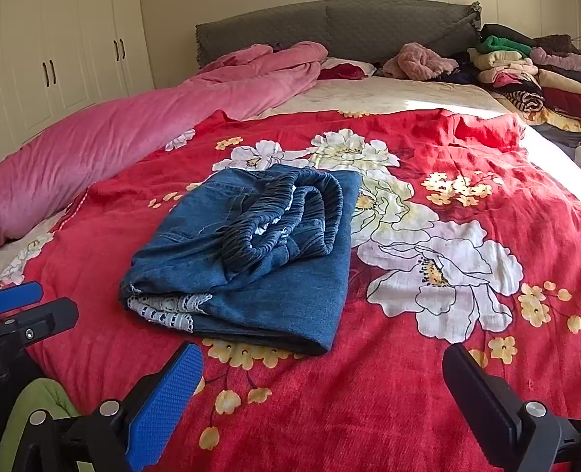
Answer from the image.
the spot at pixel <131, 178> distance to camera: 50.6 centimeters
the spot at pixel <313, 56> distance to camera: 152.0 centimeters
the spot at pixel <82, 279> distance to camera: 29.4 centimeters
